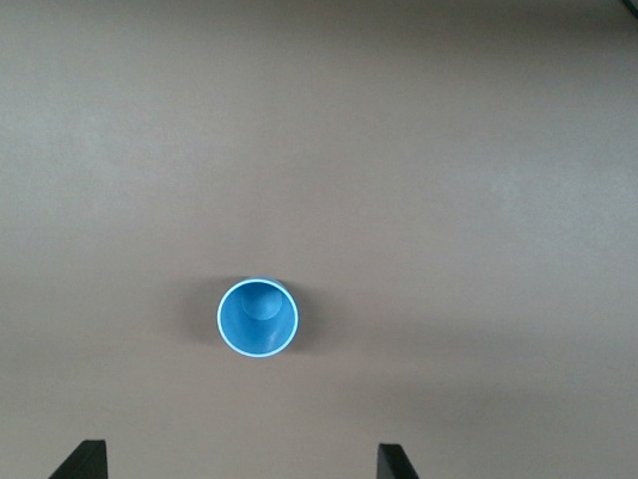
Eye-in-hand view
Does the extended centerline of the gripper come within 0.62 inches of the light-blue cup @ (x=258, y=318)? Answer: nope
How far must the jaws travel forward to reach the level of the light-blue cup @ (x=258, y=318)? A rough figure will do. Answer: around 0.39 meters
